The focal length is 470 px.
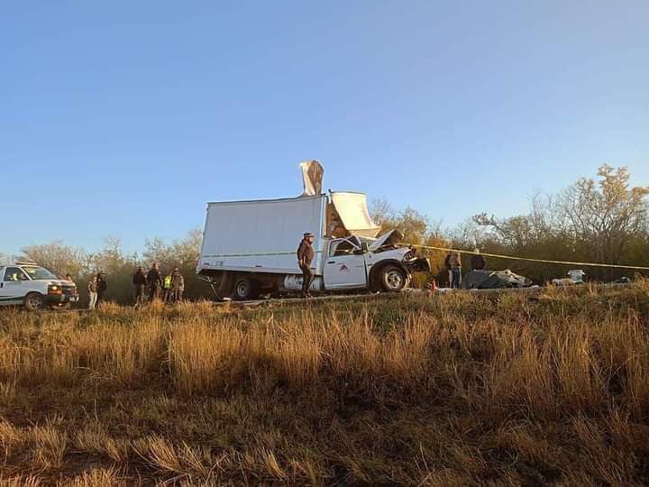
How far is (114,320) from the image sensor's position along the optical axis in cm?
858

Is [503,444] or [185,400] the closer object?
[503,444]

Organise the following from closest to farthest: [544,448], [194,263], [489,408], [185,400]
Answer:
[544,448]
[489,408]
[185,400]
[194,263]

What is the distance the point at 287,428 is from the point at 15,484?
193cm

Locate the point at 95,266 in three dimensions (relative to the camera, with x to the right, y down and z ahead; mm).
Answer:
(-21322, 2145, 43531)

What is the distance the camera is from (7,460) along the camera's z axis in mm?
3756

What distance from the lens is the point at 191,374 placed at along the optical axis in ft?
16.9

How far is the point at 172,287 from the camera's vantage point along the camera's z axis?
19531mm

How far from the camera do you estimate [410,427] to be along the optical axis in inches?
145

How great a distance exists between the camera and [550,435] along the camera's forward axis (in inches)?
128

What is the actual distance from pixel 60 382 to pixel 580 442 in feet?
18.5

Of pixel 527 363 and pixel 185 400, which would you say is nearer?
pixel 527 363

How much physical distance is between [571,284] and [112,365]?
937cm

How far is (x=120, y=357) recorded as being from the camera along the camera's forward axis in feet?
19.2

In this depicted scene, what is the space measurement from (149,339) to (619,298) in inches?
271

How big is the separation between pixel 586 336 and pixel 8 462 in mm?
5151

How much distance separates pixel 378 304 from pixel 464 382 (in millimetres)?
4296

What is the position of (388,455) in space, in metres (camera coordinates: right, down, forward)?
(0.46, 1.51, 3.32)

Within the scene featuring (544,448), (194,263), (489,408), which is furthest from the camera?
(194,263)

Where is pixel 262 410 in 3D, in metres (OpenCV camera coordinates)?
(-0.57, 1.53, 4.28)

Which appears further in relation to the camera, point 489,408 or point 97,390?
point 97,390

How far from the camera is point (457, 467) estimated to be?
9.81ft

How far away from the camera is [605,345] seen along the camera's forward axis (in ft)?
14.5
